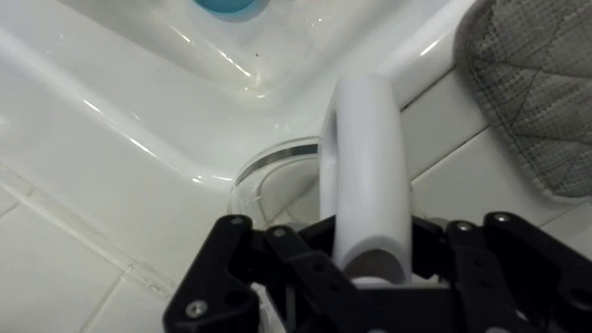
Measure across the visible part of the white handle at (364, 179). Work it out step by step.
Actual span ≈ 9.5 cm
Opposite edges: (362, 73), (366, 277)
Apparent span = √((366 − 362)² + (277 − 73)²) = 204 px
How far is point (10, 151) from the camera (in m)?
0.295
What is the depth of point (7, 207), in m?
0.300
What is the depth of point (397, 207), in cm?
13.4
